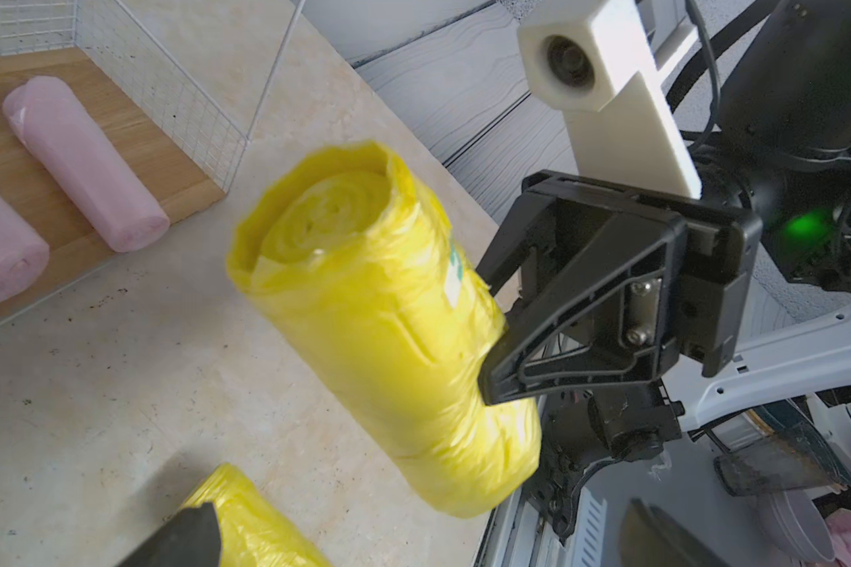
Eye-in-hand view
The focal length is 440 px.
**Question:** How far does the arm still need to advance before the fingertips are even with the yellow roll at (346, 260)?
**Answer:** approximately 25 mm

**Question:** how far is the yellow roll at (346, 260) off the gripper centerline, left or right?
**Answer:** left: 14 mm

**Question:** In the wrist camera's image, what's the vertical gap between the yellow roll at (346, 260) and the gripper's pointing direction?
**Answer:** up: 46 mm

